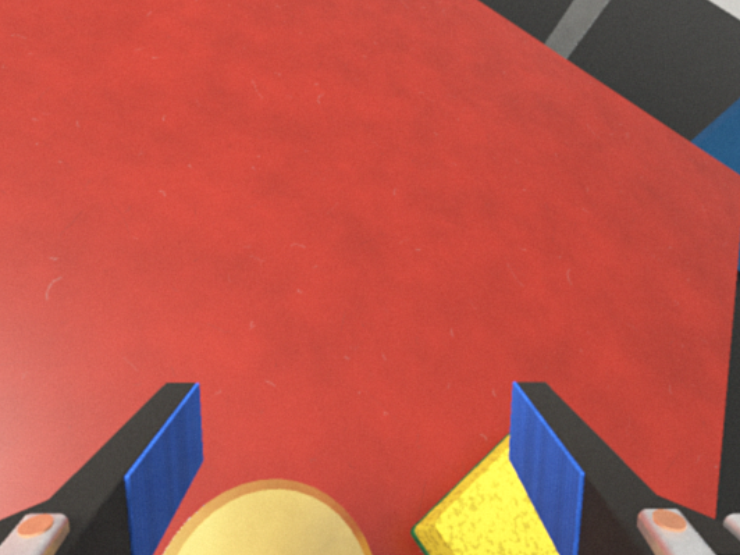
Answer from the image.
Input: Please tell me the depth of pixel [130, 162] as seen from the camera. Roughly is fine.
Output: approx. 36 cm
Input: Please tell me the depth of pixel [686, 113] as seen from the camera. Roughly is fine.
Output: approx. 239 cm
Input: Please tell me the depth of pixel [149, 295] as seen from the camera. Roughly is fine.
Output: approx. 31 cm
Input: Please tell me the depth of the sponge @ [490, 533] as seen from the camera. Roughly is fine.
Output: approx. 27 cm
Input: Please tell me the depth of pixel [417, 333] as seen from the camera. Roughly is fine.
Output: approx. 36 cm
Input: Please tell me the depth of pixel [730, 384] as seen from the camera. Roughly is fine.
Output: approx. 151 cm
